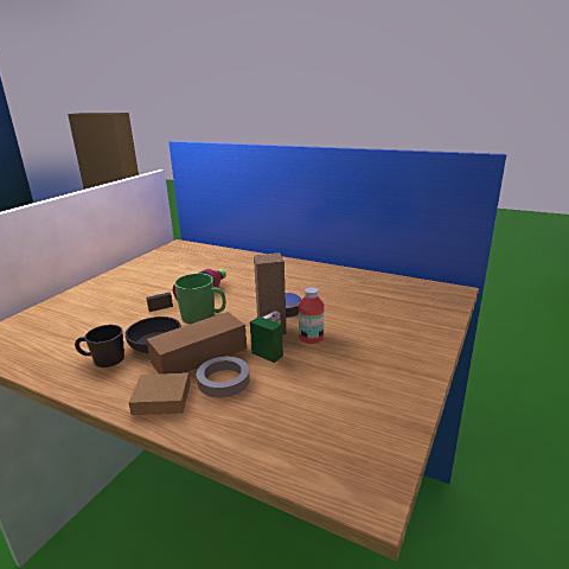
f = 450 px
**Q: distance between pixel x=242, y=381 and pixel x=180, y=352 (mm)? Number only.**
148

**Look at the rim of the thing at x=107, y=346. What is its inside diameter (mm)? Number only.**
73

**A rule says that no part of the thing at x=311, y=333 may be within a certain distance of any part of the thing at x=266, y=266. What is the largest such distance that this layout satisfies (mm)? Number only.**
31

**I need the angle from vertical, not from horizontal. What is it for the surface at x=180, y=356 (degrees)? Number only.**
0

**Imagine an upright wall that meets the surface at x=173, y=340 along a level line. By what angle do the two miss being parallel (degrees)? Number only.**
90

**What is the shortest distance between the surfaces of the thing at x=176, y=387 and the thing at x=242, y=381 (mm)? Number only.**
15

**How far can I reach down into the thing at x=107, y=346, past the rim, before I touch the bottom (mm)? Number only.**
60

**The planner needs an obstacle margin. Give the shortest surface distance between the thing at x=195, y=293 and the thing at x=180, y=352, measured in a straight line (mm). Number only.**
70

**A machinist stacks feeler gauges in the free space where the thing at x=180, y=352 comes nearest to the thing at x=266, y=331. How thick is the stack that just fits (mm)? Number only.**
22

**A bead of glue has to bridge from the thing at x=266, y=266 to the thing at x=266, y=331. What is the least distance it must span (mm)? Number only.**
44

